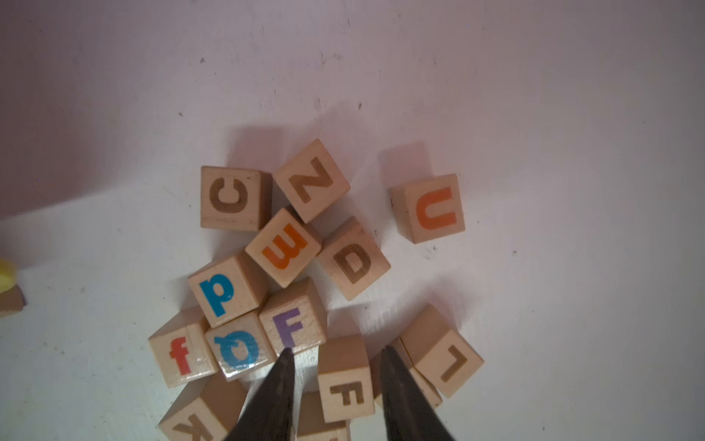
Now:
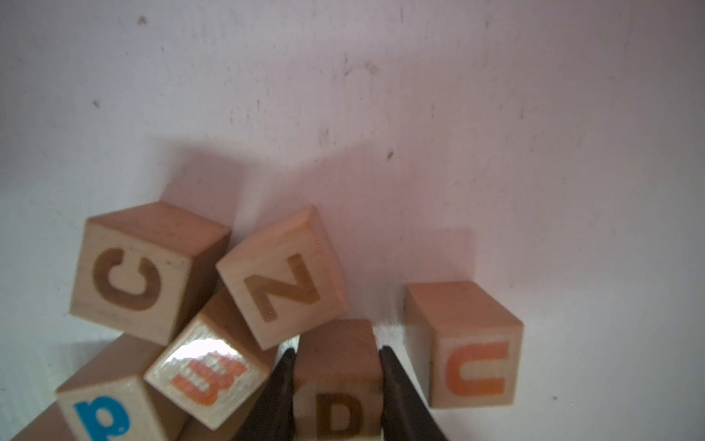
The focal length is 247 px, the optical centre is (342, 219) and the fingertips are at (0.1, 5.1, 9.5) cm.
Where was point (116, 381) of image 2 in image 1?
[223, 262]
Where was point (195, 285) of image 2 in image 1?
[264, 195]
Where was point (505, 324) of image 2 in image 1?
[445, 177]
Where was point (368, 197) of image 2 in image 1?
[352, 135]
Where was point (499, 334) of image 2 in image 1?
[443, 182]
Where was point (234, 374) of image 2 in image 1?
[296, 243]
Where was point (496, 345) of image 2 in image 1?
[443, 190]
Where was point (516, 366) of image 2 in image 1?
[459, 202]
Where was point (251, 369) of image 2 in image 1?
[307, 240]
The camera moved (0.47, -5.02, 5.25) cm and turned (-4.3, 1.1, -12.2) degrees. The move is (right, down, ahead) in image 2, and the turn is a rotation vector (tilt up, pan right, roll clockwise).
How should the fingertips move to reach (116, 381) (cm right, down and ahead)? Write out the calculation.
Same point in image 1: (223, 262)
Lens distortion: small
Without the rotation = (223, 262) rotated by (4.3, -1.1, 12.2) degrees = (213, 217)
Disparity in y = 217 − 381 = -164 px
Pixels from centre = 217 − 219 = -2 px
Depth = (focal length × move down − pixels from centre × move ahead) ÷ disparity = (247 × (-5.02) − (-2) × 5.25) ÷ (-164) = (-1239.94 − (-10.5)) ÷ (-164) = -1229.44 ÷ (-164) = 7.5 cm
Right of the camera ≈ -6.9 cm
Down from the camera ≈ 4.6 cm
Offset = (right, down, depth) − fingertips = (-6.9, 4.6, 7.5) − (0.1, 5.1, 9.5) = (-7.0, -0.5, -2.0) cm
Between the fingers? no
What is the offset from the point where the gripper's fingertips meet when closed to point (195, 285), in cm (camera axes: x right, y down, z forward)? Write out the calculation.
Same point in image 1: (264, 195)
Lens distortion: small
Without the rotation = (264, 195) rotated by (4.3, -1.1, 12.2) degrees = (267, 159)
Disparity in y = 159 − 285 = -126 px
Pixels from centre = 159 − 219 = -60 px
Depth = (focal length × move down − pixels from centre × move ahead) ÷ disparity = (247 × (-5.02) − (-60) × 5.25) ÷ (-126) = (-1239.94 − (-315)) ÷ (-126) = -924.94 ÷ (-126) = 7.3 cm
Right of the camera ≈ -4.4 cm
Down from the camera ≈ 1.8 cm
Offset = (right, down, depth) − fingertips = (-4.4, 1.8, 7.3) − (0.1, 5.1, 9.5) = (-4.5, -3.3, -2.2) cm
Between the fingers? no
